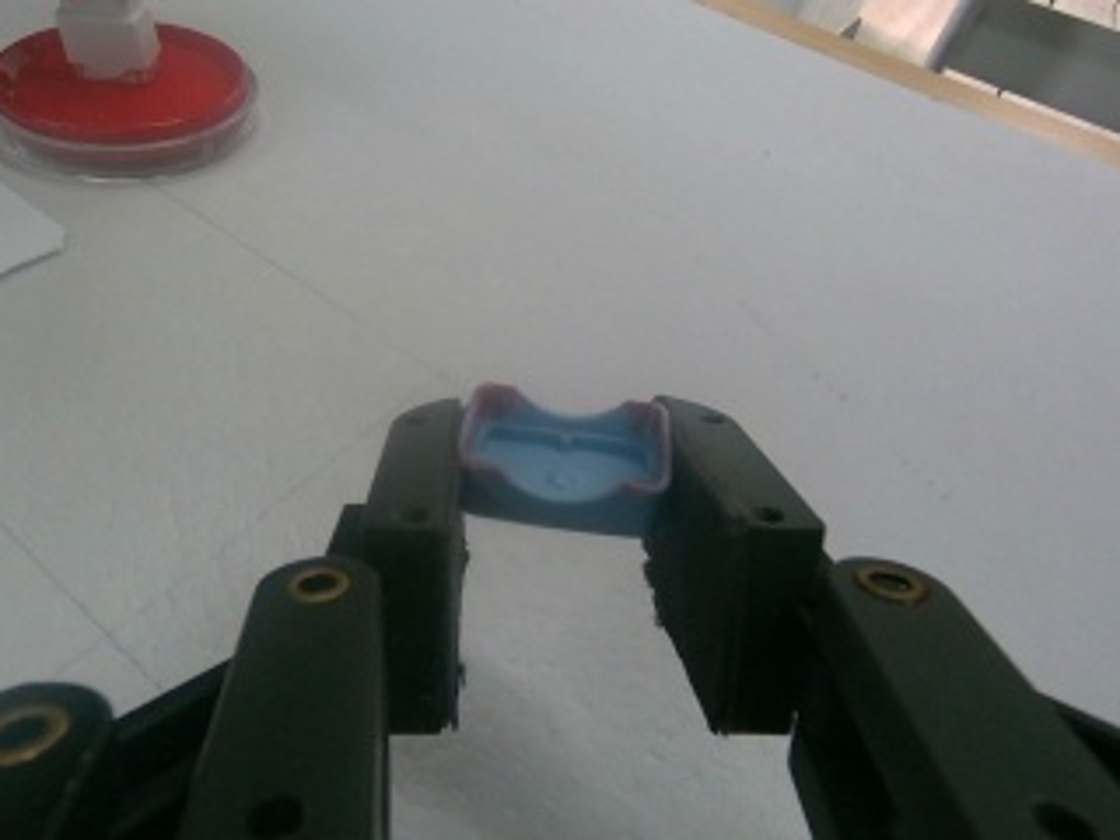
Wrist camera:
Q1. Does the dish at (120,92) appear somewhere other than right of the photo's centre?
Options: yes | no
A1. yes

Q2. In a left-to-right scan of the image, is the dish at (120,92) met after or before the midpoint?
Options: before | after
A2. before

